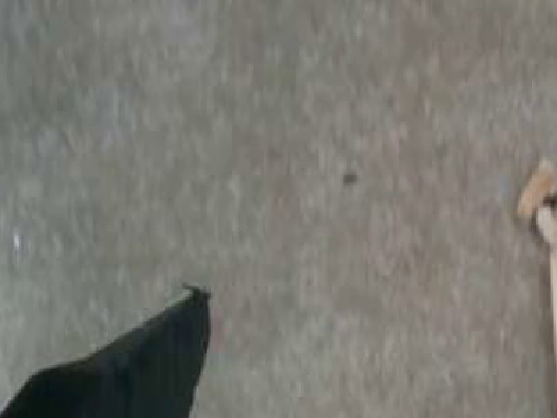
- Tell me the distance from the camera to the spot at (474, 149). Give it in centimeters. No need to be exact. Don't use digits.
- Thirty-four centimetres
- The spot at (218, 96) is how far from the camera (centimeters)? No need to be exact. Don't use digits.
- Thirty-nine centimetres
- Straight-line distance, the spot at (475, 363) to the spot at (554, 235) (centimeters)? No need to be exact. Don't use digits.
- Six centimetres
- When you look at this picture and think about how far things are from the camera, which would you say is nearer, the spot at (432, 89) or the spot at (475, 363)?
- The spot at (475, 363)
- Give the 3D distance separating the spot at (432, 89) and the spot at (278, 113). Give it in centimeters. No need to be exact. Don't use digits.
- Eight centimetres
